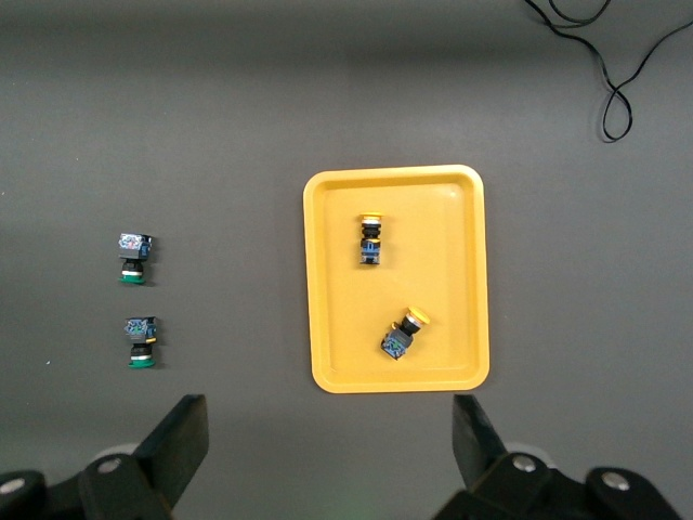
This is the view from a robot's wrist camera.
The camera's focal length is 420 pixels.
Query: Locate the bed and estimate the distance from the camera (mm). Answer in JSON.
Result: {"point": null, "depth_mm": null}
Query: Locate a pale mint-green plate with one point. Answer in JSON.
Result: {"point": null}
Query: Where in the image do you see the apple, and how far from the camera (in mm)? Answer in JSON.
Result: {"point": null, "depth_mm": null}
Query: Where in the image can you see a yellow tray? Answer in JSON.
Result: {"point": [443, 238]}
